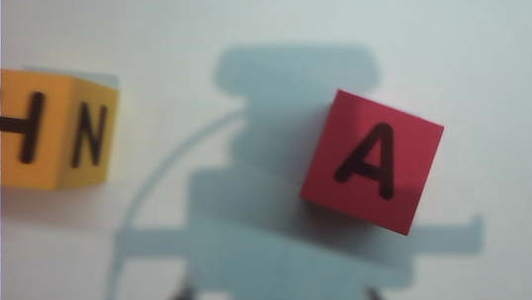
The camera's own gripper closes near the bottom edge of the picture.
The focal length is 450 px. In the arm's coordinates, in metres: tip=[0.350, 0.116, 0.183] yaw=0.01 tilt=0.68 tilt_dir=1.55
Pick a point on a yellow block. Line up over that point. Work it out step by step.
Yellow block: pixel (57, 118)
Where the gripper would land: (301, 226)
Offset right in the picture ≈ -0.107 m
Offset up in the picture ≈ 0.049 m
Picture right, in the arm's axes = (cos(yaw), sin(yaw)) = (cos(0.01), sin(0.01)) = (1.000, 0.010)
Picture up, in the arm's axes = (-sin(yaw), cos(yaw)) = (-0.010, 1.000)
Move = offset right * picture right + offset up * picture up = -0.107 * (1.000, 0.010) + 0.049 * (-0.010, 1.000) = (-0.107, 0.048) m
Target = tip + move = (0.350, 0.116) + (-0.107, 0.048) = (0.243, 0.164) m
Length of the move = sqrt((-0.107)^2 + 0.048^2) = 0.117 m
Lined up to begin with (within 0.02 m)? 0.117 >= 0.02, so no
